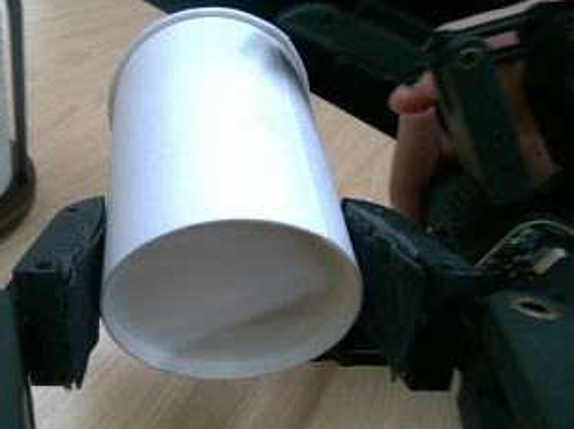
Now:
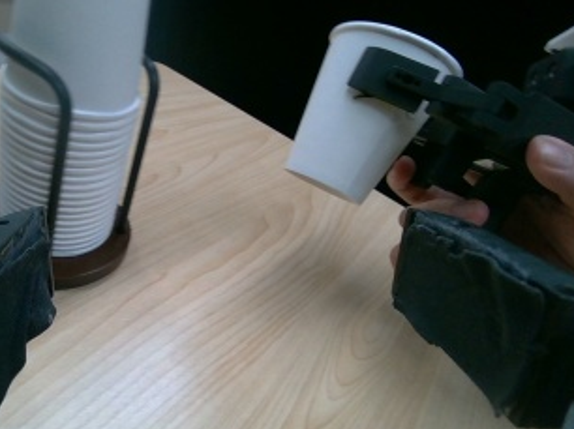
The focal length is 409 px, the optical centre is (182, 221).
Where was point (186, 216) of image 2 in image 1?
[107, 153]
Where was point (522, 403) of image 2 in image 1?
on the gripper
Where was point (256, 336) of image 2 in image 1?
hidden
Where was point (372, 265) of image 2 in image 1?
hidden
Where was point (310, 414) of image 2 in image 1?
hidden
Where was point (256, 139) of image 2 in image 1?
hidden
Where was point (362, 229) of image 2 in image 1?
hidden
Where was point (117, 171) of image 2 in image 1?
out of view
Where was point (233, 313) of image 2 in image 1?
hidden
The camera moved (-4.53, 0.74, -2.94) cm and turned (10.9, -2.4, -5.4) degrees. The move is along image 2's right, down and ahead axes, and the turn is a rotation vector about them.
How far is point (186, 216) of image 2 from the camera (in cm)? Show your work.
In image 1: (107, 153)
Lens distortion: small
Without the rotation = (107, 153) rotated by (-10.9, 2.4, 5.4) degrees = (129, 226)
Parallax in x = 129 − 186 = -57 px
Pixels from centre = 129 − 182 = -53 px
Depth = (focal length × move right − pixels from centre × move ahead) / parallax = (409 × (-4.53) − (-53) × (-2.94)) / (-57) = (-1852.77 − 155.82) / (-57) = -2008.59 / (-57) = 35.2 cm
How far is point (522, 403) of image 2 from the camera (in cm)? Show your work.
In image 1: it moves with the camera, so can't triangulate
Depth ≈ 6.6 cm
